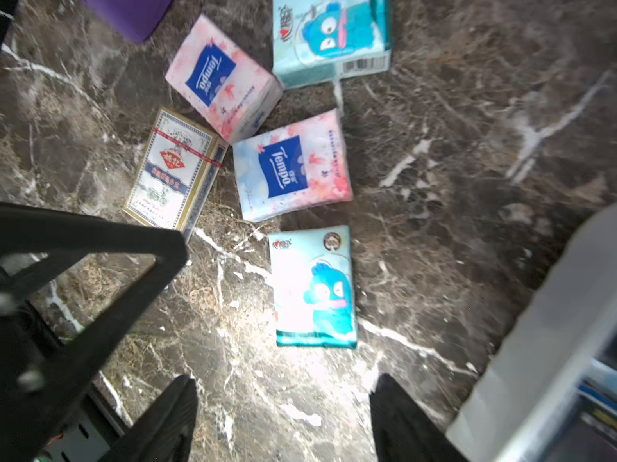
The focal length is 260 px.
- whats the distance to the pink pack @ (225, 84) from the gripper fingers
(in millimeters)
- 174 mm
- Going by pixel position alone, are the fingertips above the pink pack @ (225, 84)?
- no
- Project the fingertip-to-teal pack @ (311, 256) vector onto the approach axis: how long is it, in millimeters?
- 81 mm
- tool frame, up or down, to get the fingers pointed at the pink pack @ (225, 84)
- up
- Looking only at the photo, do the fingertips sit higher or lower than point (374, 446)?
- higher
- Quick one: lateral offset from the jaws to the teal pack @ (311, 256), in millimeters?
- right 19 mm
